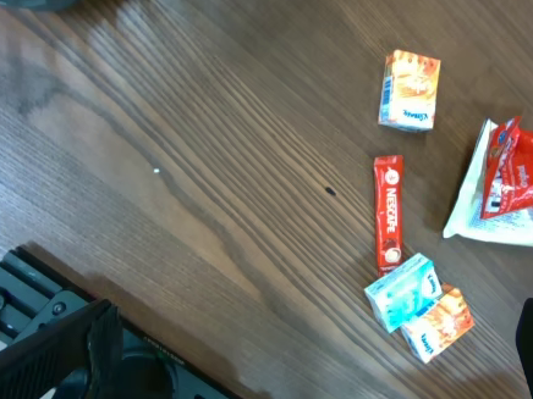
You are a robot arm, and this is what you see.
grip width for the packet at pixel x=410, y=86: 0.054m.
the packet at pixel x=410, y=86 end-to-end length: 0.078m.
measured depth of the red stick pack at pixel x=388, y=165: 0.415m.
